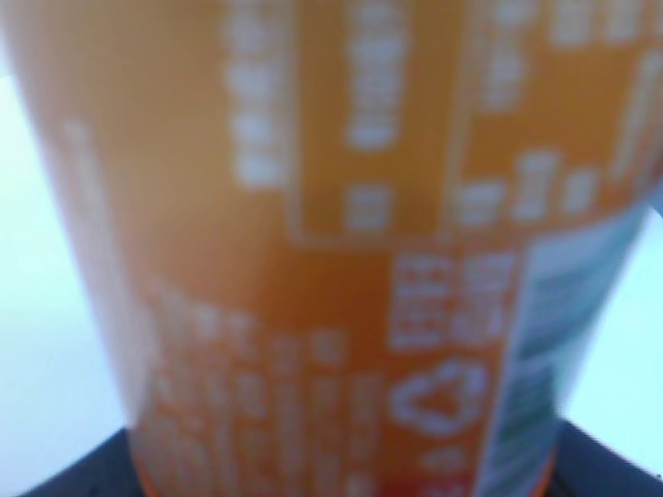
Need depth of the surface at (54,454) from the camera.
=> Maybe 17.0cm.
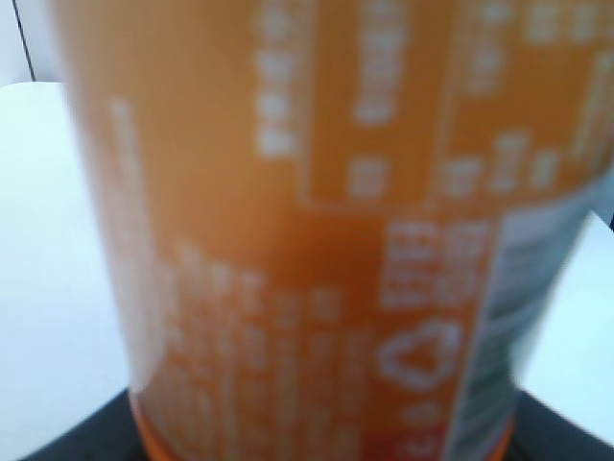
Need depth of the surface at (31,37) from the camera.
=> Maybe 58.7cm.
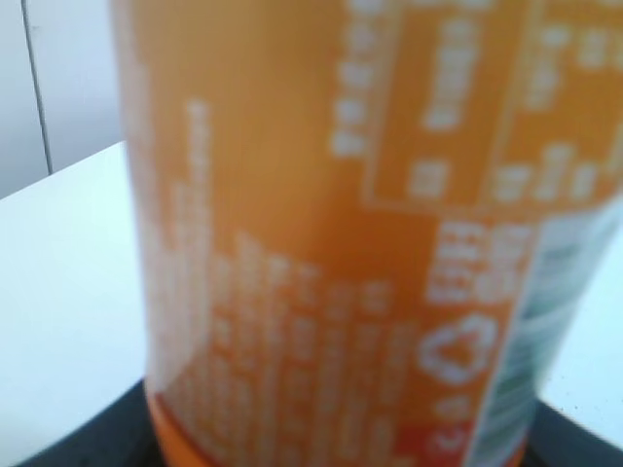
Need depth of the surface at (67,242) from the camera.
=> Maybe 27.4cm.
